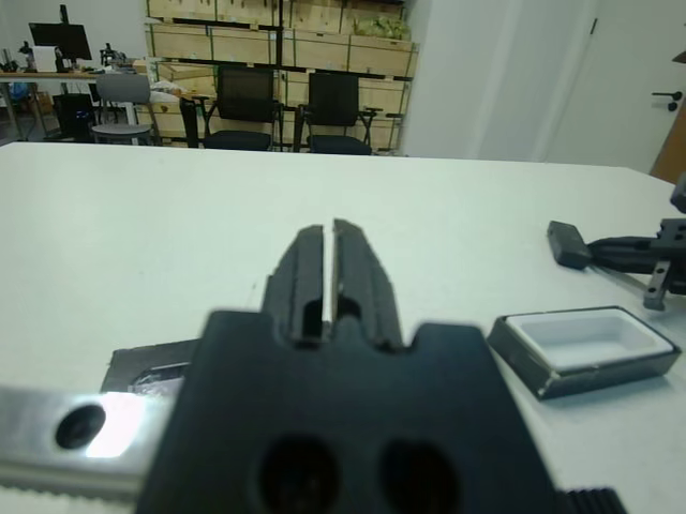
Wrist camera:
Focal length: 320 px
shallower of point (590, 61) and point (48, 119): Point (590, 61)
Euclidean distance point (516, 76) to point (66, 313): 2.89 metres
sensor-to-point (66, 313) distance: 0.21 metres
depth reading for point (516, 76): 2.25 metres
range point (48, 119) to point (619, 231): 4.50 metres
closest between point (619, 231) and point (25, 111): Point (619, 231)
